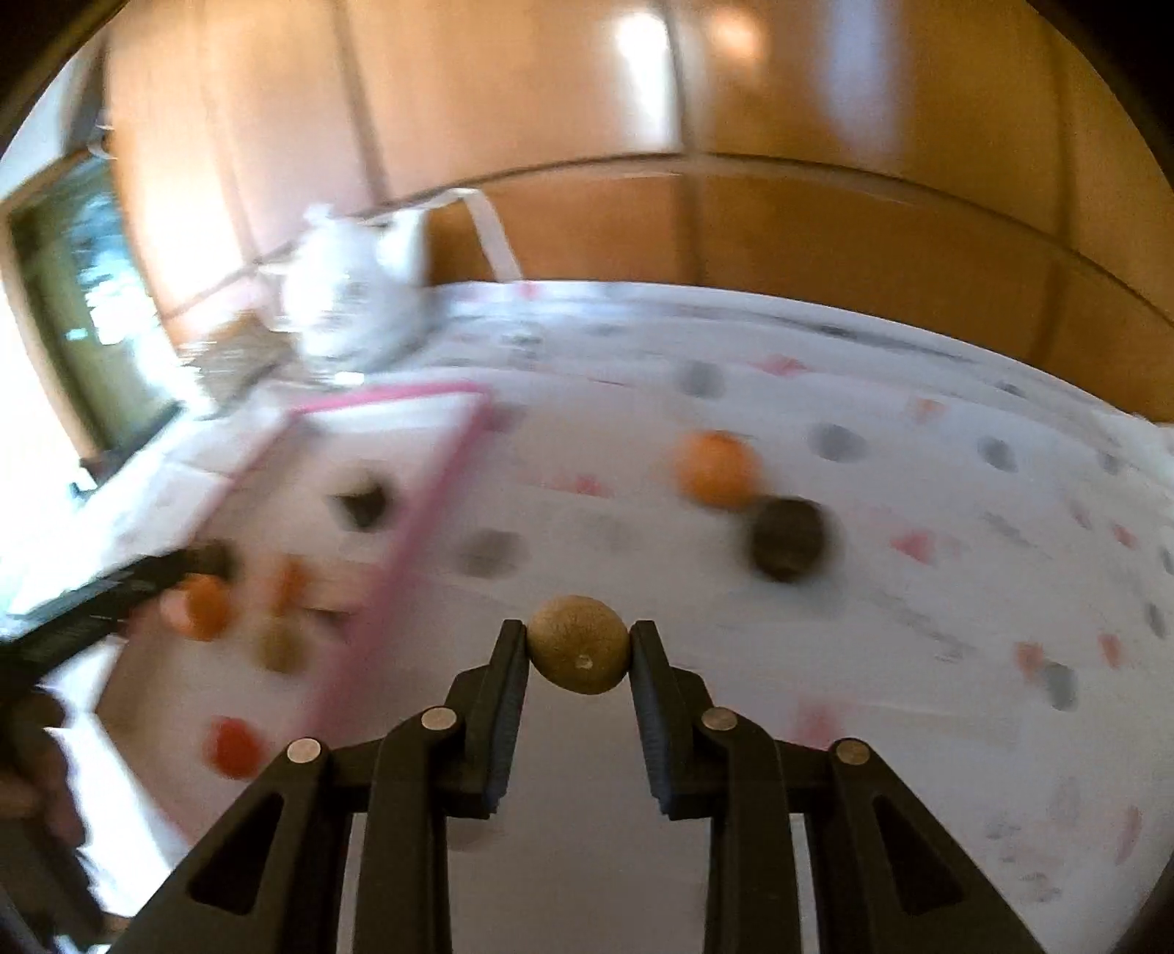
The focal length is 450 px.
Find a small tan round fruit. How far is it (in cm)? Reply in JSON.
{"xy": [578, 654], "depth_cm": 9.9}
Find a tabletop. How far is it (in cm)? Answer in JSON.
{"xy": [918, 573], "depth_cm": 17.5}
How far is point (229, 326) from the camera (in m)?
0.467
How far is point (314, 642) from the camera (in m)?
0.186
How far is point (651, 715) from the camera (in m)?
0.084
